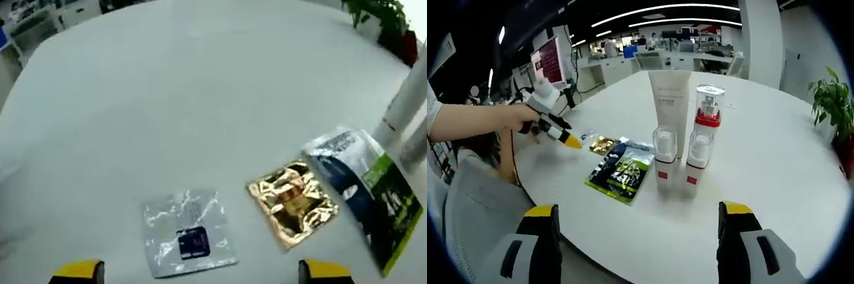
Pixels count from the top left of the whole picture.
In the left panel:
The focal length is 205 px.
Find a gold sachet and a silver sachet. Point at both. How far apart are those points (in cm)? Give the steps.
Gold sachet: at (292, 202), depth ≈ 15.9 cm
Silver sachet: at (187, 234), depth ≈ 14.8 cm
Gap in the image plane ≈ 9.0 cm
Depth gap = 15.9 - 14.8 = 1.1 cm
Distance = √(gap in the image plane² + depth gap²) = √(9.0² + 1.1²) = 9.1 cm
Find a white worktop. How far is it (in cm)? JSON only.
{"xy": [178, 85], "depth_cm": 24.9}
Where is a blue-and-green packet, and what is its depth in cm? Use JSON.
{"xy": [371, 193], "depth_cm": 15.5}
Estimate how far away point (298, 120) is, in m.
0.211
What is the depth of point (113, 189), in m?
0.170
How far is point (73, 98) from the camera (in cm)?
25.0
